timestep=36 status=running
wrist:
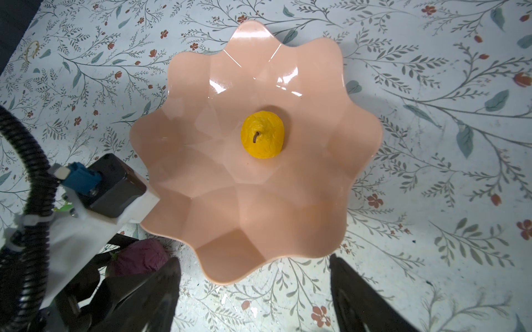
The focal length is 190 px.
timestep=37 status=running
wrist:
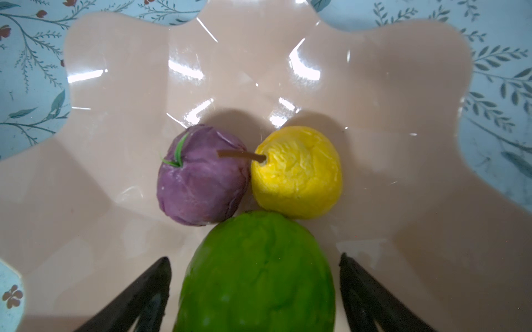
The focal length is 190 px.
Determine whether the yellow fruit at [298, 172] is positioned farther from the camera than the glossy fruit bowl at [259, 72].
no

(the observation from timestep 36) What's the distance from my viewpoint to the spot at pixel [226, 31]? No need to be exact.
Along the camera's viewing axis, the spot at pixel [226, 31] is 31 cm out.

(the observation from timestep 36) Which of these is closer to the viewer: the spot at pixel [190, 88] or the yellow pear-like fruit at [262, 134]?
Measured from the camera, the closer of the spot at pixel [190, 88] and the yellow pear-like fruit at [262, 134] is the yellow pear-like fruit at [262, 134].

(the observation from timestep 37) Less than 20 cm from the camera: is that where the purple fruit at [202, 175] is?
yes

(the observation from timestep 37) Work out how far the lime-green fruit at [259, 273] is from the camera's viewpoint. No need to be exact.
The lime-green fruit at [259, 273] lies at roughly 7 cm from the camera.

